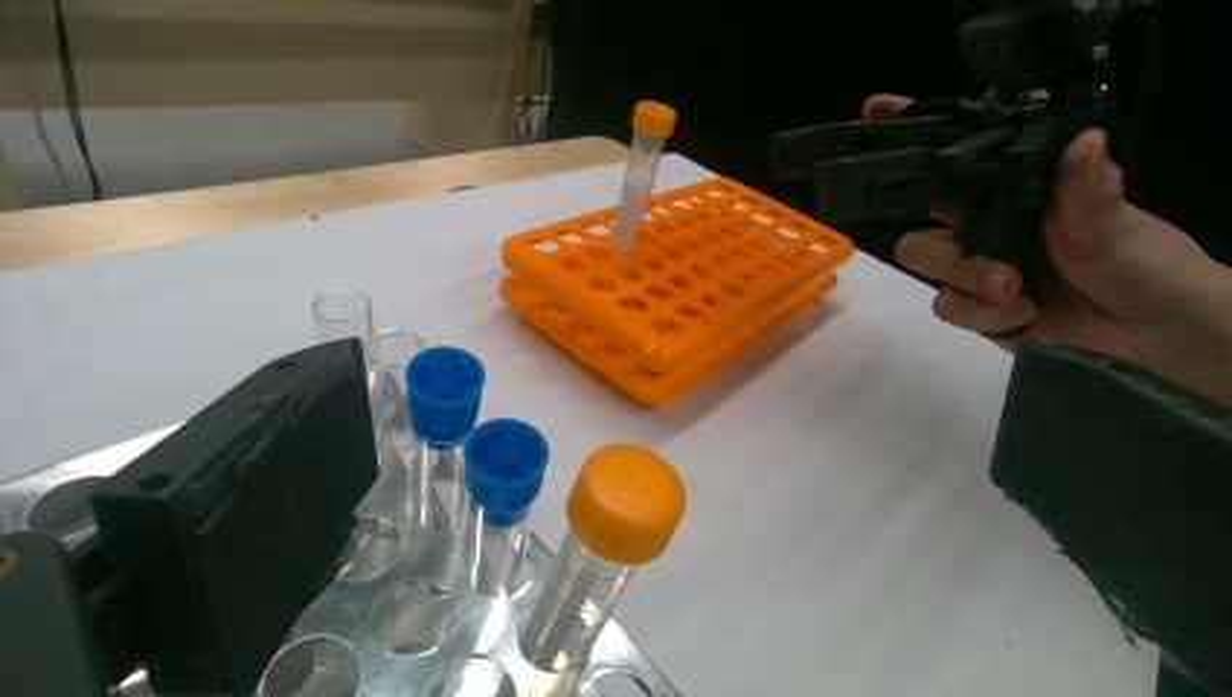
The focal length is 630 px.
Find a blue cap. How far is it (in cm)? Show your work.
Position in the image: (507, 445)
Edges: (507, 419), (507, 524)
Size in pixels = 524 - 419 = 105 px
Real size ≈ 2.1 cm
Depth = focal length × real size / size in pixels = 630 × 2.1 / 105 = 12.6 cm
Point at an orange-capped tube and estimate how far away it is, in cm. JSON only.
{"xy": [626, 498], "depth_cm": 11.4}
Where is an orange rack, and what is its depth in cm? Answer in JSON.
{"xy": [655, 312], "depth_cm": 32.3}
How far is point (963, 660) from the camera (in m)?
0.255
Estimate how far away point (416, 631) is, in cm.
14.3
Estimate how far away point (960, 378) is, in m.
0.431
